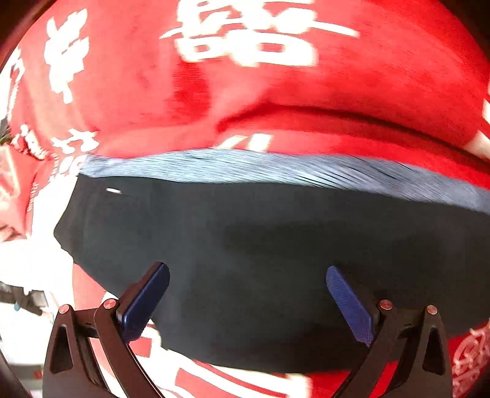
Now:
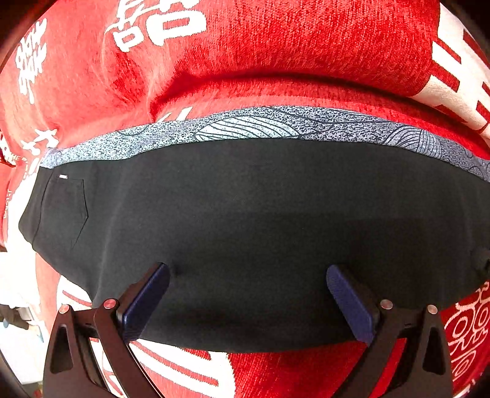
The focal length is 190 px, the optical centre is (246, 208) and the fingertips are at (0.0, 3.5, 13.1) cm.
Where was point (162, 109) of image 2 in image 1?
[230, 129]
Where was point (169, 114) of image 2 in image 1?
[241, 138]
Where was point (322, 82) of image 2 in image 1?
[393, 128]
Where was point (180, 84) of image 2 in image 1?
[259, 109]
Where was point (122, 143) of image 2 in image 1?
[190, 166]
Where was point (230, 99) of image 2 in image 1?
[312, 134]
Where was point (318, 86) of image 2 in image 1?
[390, 131]
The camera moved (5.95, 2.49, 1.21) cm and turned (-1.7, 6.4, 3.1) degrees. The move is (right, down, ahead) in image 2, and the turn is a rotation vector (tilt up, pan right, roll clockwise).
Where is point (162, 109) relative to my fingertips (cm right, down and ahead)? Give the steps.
Match in image 1: (230, 129)
Lens distortion: too large to triangulate
Estimated depth ≈ 19.9 cm
Right of the camera ≈ -10.6 cm
Down from the camera ≈ -12.6 cm
Offset = (right, down, depth) − fingertips = (-10.6, -12.6, 19.9) − (0.0, 3.5, 13.1) = (-10.6, -16.1, 6.8) cm
Between the fingers? no
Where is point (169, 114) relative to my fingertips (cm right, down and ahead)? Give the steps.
Match in image 1: (241, 138)
Lens distortion: too large to triangulate
Estimated depth ≈ 19.2 cm
Right of the camera ≈ -9.2 cm
Down from the camera ≈ -11.2 cm
Offset = (right, down, depth) − fingertips = (-9.2, -11.2, 19.2) − (0.0, 3.5, 13.1) = (-9.2, -14.7, 6.1) cm
Between the fingers? no
